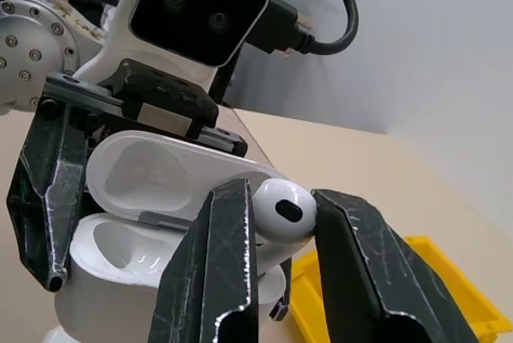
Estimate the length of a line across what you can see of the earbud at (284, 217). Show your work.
Physical size: about 1.8 cm
Edge pixels: (282, 180), (288, 258)
Size in the image = sqrt((288 - 282)^2 + (258 - 180)^2) = 78 px
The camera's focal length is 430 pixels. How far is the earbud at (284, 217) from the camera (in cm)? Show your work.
Depth = focal length * physical size / size in the image = 430 * 1.8 / 78 = 9.9 cm
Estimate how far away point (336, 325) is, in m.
0.077
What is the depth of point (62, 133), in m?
0.128
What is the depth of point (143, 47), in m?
0.152
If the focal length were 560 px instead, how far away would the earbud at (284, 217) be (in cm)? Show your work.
Depth = focal length * physical size / size in the image = 560 * 1.8 / 78 = 12.9 cm
